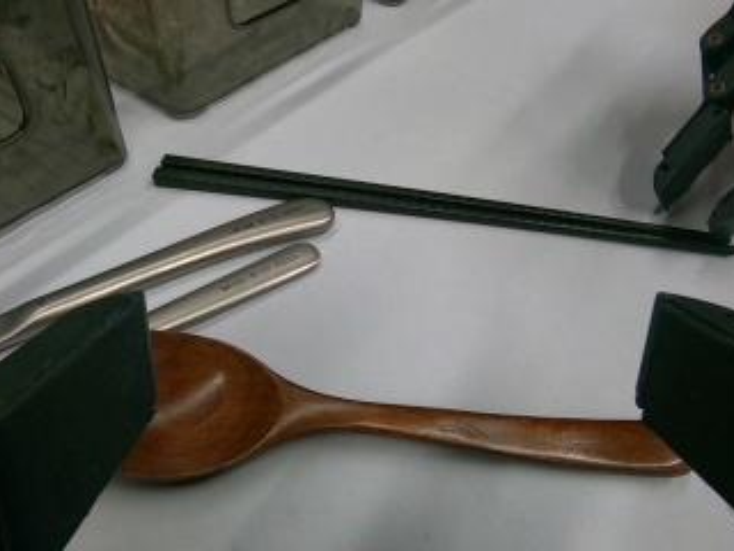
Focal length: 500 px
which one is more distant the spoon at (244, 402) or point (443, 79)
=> point (443, 79)
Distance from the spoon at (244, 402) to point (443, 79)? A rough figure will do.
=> ~0.22 m
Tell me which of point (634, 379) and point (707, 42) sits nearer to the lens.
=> point (634, 379)
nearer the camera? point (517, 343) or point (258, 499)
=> point (258, 499)
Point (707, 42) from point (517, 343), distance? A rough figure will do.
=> ~0.16 m
